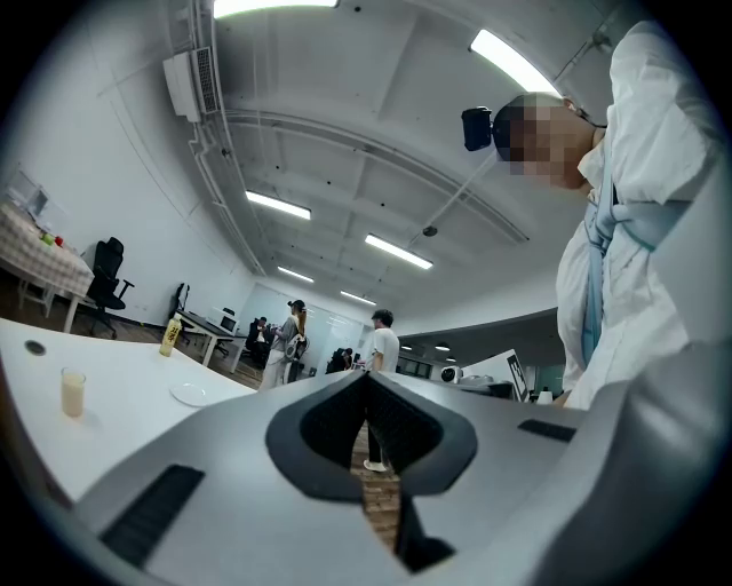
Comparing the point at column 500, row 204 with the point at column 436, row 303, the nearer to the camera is the point at column 500, row 204.
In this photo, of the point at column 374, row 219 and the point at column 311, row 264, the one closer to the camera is the point at column 374, row 219.
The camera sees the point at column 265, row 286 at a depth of 5.71 meters.
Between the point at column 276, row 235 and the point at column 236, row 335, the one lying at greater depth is the point at column 276, row 235.
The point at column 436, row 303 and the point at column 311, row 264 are 4.26 meters apart.
